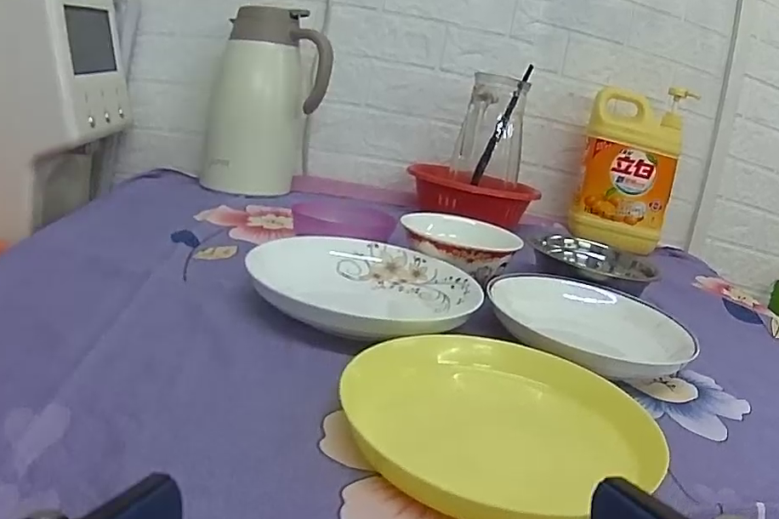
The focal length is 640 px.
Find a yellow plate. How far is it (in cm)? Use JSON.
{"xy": [503, 436], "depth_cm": 34.0}
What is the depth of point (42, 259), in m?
0.471
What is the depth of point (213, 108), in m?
0.792
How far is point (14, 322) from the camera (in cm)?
35.9
